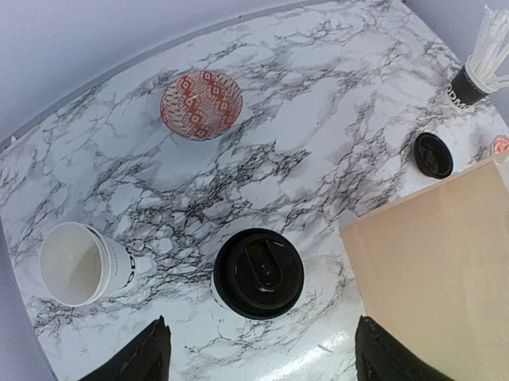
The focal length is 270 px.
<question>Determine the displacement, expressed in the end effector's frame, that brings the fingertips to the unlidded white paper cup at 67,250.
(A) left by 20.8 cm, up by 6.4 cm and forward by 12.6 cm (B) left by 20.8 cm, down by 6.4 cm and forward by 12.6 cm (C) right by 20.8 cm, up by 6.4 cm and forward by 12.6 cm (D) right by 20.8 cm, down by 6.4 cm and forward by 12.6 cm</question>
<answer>B</answer>
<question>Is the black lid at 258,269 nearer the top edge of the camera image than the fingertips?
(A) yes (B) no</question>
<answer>A</answer>
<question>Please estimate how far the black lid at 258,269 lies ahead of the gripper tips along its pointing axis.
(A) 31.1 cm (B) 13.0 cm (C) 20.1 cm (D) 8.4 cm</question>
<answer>B</answer>
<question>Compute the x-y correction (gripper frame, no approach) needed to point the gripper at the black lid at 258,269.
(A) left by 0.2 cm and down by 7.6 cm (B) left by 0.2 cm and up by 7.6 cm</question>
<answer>A</answer>
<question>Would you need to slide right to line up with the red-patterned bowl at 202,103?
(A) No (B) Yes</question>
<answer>A</answer>
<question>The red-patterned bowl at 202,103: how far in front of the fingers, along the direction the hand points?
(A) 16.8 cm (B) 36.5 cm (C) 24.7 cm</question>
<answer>B</answer>
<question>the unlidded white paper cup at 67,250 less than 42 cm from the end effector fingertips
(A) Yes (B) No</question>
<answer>A</answer>
